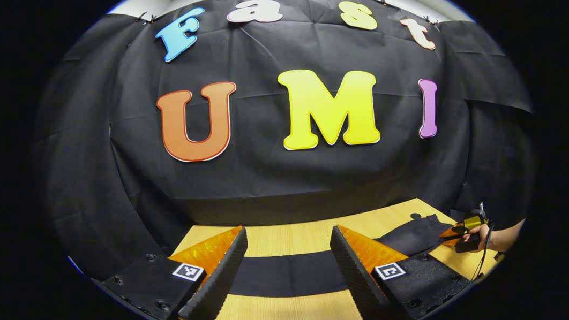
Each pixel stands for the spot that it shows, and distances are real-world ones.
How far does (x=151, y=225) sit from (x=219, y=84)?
2.287ft

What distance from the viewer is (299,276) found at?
36.7 centimetres

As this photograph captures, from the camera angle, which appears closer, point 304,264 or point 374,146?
point 304,264

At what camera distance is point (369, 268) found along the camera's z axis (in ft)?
0.224

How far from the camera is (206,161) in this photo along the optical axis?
549mm

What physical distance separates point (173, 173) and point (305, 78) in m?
0.605

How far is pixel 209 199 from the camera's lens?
1.899 feet

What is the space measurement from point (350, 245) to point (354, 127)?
21.97 inches

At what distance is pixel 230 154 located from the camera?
0.554 m

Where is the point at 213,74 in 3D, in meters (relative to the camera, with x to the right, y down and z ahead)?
(-0.250, -0.340, 0.492)

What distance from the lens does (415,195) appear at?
71.8cm

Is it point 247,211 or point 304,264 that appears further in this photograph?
point 247,211

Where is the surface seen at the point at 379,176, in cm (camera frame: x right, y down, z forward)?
(40.1, 8.1, 64.3)

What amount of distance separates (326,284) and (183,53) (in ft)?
3.242

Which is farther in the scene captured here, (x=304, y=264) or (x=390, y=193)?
(x=390, y=193)

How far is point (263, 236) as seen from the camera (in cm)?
59.9

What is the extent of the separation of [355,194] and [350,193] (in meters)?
0.026

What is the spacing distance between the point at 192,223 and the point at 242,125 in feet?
1.718

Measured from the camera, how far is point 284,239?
22.59 inches

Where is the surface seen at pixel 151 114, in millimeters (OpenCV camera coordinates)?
(-512, -200, 489)

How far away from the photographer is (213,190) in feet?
1.881
